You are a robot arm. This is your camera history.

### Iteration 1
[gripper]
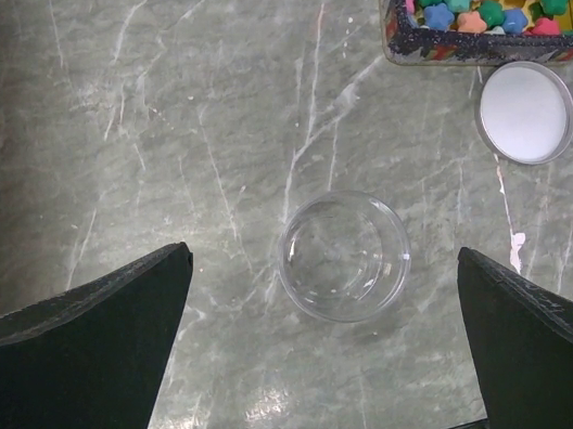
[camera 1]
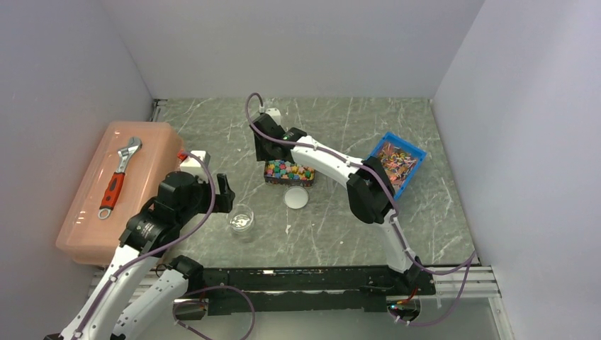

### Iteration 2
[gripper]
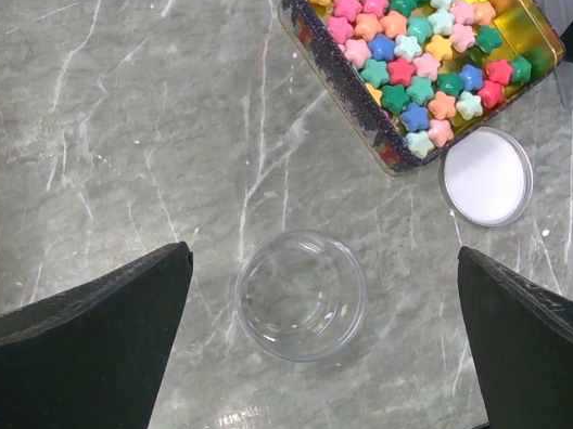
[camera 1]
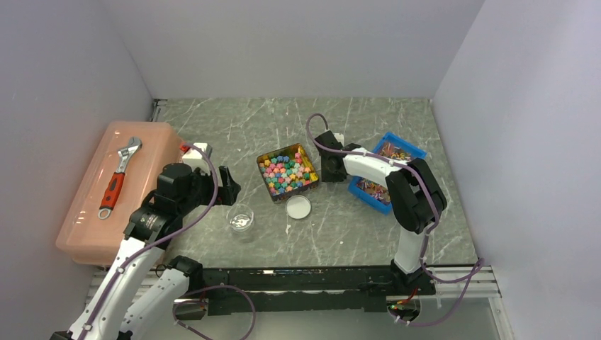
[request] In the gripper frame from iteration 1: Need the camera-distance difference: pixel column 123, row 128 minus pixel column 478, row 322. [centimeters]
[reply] 22 cm
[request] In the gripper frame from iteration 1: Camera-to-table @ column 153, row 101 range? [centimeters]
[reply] 34 cm
